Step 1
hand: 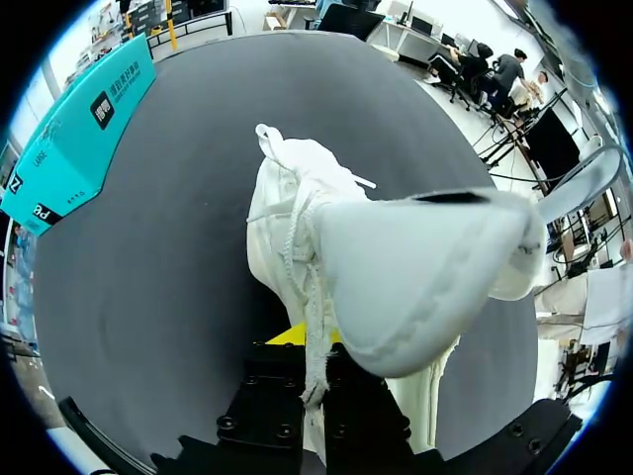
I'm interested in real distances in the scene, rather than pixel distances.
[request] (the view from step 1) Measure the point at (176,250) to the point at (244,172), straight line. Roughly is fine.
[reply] 4 in.
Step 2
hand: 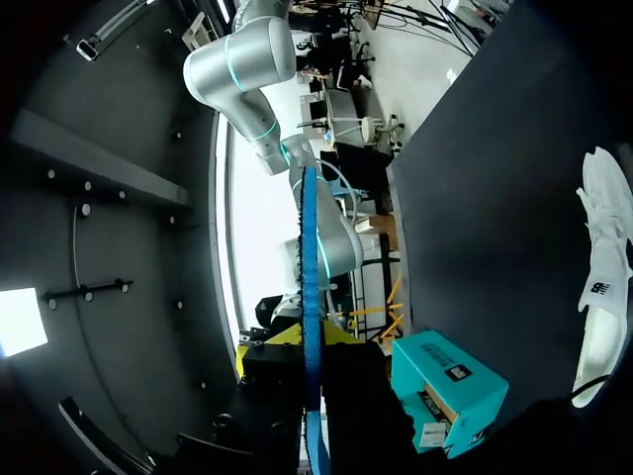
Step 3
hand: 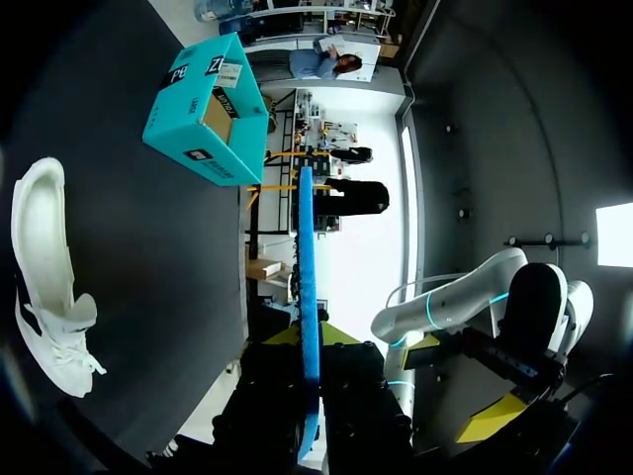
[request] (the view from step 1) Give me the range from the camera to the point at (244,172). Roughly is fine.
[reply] 8 in.
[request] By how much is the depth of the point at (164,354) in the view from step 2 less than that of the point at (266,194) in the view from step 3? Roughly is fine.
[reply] 45 in.
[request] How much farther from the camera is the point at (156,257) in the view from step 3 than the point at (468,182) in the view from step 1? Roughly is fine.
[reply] 3 in.
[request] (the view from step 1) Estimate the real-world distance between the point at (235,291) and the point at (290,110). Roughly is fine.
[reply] 10 in.
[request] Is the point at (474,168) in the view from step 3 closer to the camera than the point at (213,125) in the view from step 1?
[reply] No.
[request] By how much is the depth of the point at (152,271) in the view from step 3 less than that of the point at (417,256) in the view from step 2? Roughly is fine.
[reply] 15 in.
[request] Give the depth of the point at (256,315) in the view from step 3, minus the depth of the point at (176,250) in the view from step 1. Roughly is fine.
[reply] 68 in.
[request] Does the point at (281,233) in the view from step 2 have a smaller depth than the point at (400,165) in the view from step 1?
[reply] No.
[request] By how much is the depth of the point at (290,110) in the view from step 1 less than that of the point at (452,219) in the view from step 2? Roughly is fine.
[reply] 8 in.
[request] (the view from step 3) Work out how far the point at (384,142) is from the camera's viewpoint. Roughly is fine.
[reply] 128 in.
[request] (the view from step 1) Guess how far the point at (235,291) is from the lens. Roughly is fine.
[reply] 7 in.
